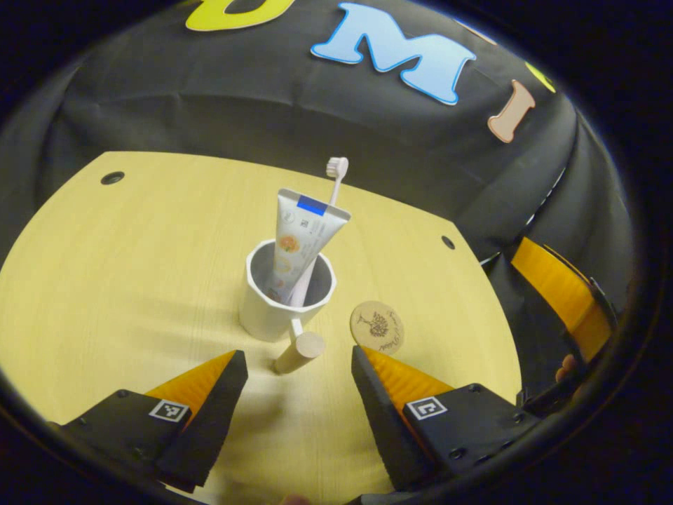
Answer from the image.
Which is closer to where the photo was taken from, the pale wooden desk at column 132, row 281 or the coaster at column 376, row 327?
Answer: The pale wooden desk.
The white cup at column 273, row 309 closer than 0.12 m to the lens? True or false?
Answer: False.
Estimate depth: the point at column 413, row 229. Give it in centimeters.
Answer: 63 cm.
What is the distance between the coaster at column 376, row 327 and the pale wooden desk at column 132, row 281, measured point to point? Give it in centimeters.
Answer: 38 cm.
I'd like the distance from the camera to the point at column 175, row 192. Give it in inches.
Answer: 14 in.
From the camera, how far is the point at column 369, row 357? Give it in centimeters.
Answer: 13 cm.
